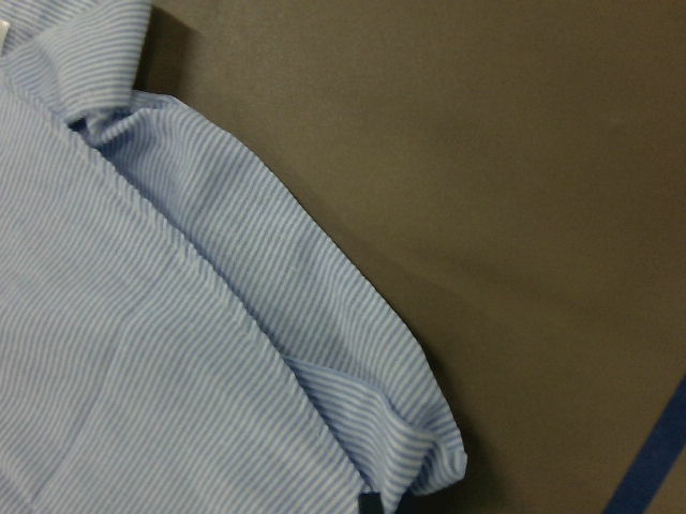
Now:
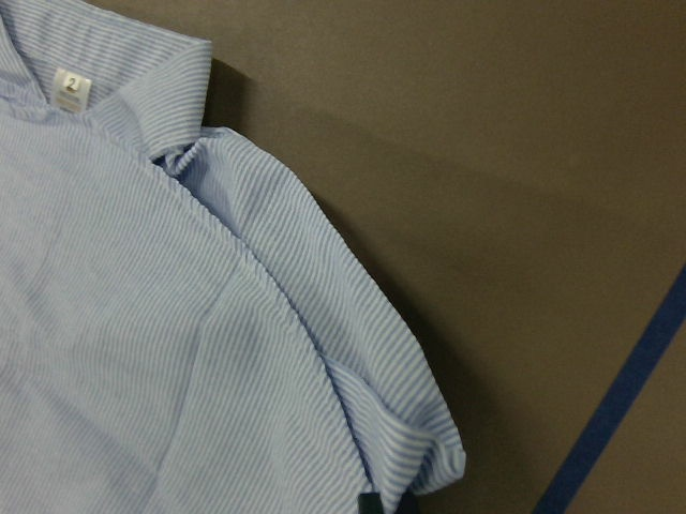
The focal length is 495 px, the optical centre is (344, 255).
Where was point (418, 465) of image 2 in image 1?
moved
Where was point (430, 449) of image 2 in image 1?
moved
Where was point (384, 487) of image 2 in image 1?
moved
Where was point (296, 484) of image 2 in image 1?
out of view
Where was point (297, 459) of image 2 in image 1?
out of view
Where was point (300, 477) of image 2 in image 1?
out of view
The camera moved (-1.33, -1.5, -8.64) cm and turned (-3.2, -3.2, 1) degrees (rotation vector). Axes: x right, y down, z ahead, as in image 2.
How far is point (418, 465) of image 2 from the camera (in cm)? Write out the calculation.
In image 1: it moved, so can't triangulate
Estimated depth ≈ 15.8 cm
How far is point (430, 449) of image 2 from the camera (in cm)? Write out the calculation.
In image 1: it moved, so can't triangulate
Estimated depth ≈ 16.2 cm
